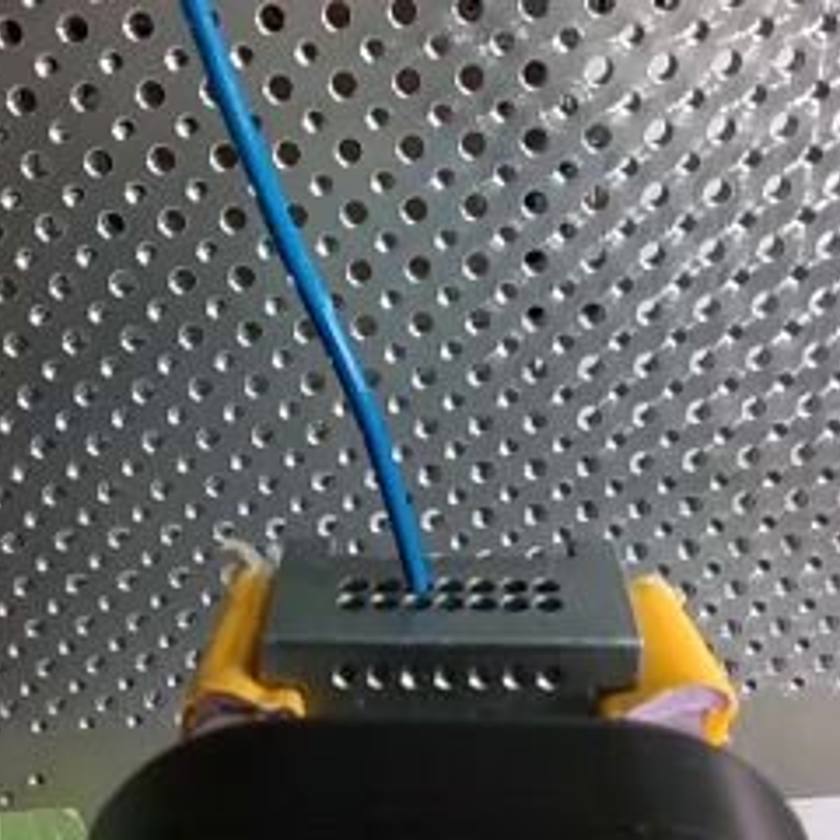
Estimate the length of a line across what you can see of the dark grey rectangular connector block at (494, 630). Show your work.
True span ≈ 4.0 cm
Edge pixels: (264, 630), (635, 630)
Span in pixels = 635 − 264 = 371 px
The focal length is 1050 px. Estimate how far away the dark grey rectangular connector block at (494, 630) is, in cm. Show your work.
Depth = focal length × true span / span in pixels = 1050 × 4.0 / 371 = 11.3 cm
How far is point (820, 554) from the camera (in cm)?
41.8
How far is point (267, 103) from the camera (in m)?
0.332
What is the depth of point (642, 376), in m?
0.380
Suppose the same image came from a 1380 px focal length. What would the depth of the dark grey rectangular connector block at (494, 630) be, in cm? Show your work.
Depth = focal length × true span / span in pixels = 1380 × 4.0 / 371 = 14.9 cm
